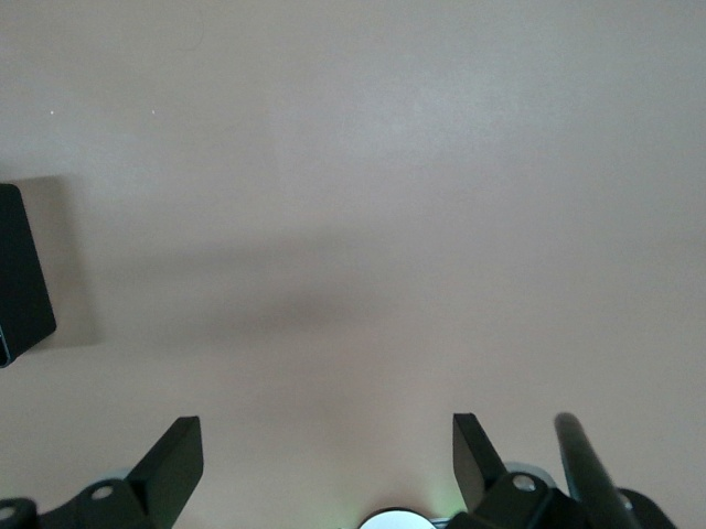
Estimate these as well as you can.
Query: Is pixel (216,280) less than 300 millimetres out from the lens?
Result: Nope.
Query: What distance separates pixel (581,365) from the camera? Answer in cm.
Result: 64.2 centimetres.
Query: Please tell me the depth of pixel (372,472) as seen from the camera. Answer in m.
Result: 0.690 metres.
